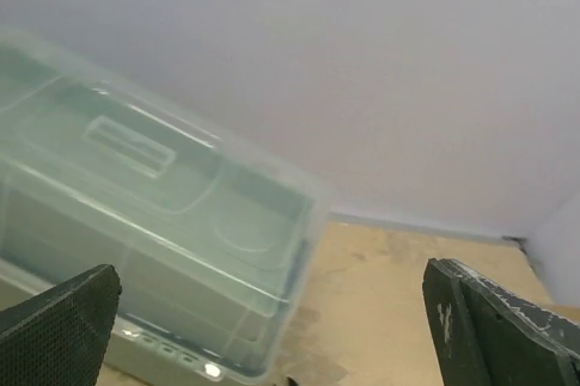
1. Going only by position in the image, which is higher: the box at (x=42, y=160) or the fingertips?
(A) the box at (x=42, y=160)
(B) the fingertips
(A)
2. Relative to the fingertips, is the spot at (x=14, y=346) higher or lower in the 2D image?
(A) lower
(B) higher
(A)
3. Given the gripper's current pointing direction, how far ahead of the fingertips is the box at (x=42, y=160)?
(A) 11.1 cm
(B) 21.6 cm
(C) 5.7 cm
(B)
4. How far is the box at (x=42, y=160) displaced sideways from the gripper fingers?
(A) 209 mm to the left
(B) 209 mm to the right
(A)
